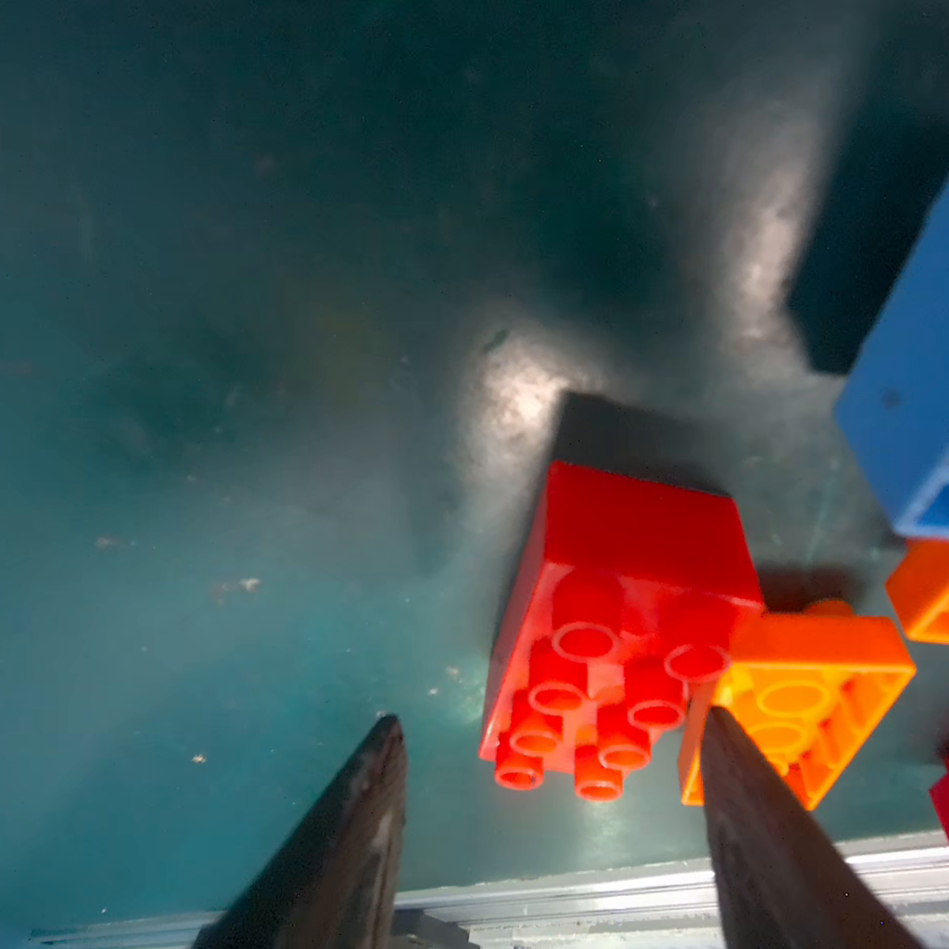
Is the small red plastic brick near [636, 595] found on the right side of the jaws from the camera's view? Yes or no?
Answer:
yes
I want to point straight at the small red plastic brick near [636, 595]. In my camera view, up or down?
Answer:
up
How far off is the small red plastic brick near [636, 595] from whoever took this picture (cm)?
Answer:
roughly 8 cm
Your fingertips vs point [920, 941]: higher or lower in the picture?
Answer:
higher
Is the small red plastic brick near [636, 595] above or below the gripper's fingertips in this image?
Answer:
above
